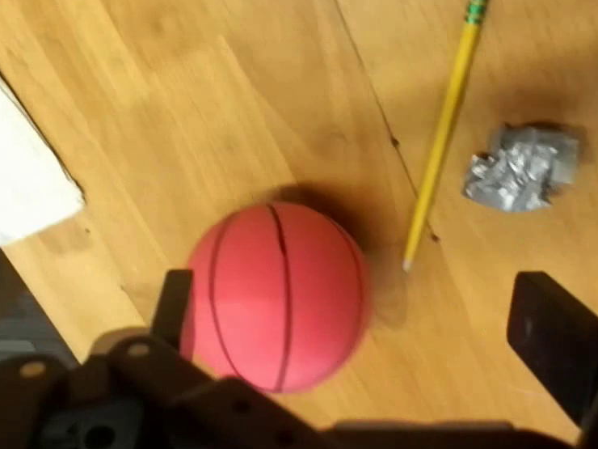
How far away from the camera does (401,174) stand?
0.361 metres

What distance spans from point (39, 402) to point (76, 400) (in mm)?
11

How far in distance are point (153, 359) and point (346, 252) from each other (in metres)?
0.245

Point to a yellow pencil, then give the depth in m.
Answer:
[446, 129], 0.328 m

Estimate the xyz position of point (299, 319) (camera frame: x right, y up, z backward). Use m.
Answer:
(0.000, -0.052, -0.326)

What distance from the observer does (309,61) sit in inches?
13.56

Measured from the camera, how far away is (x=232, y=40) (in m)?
0.357

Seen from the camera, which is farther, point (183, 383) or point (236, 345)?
point (236, 345)

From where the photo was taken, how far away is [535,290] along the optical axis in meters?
0.154

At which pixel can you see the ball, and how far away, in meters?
[280,294], 0.324 meters

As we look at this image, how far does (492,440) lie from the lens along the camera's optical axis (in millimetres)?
98

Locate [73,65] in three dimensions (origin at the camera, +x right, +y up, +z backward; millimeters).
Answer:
(-166, 117, -420)

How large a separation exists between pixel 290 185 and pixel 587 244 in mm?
177

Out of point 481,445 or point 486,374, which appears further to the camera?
point 486,374

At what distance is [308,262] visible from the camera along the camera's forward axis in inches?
13.11

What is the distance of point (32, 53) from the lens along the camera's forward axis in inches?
17.01

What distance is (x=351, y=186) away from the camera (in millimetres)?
380

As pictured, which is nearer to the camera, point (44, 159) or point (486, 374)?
point (486, 374)

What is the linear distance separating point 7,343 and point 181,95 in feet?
9.691
